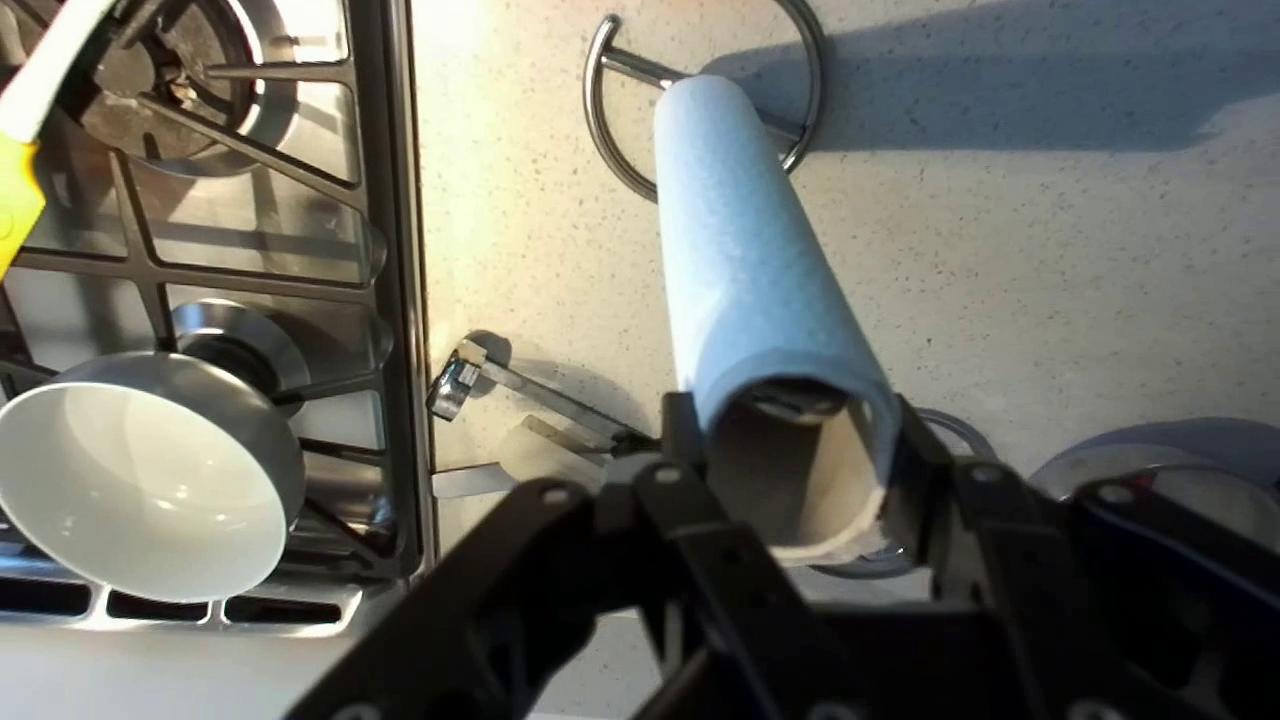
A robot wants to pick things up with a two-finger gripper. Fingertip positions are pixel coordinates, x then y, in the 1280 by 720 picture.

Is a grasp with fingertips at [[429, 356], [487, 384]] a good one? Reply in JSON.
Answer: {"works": true}

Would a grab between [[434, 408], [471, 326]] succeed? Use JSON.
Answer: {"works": true}

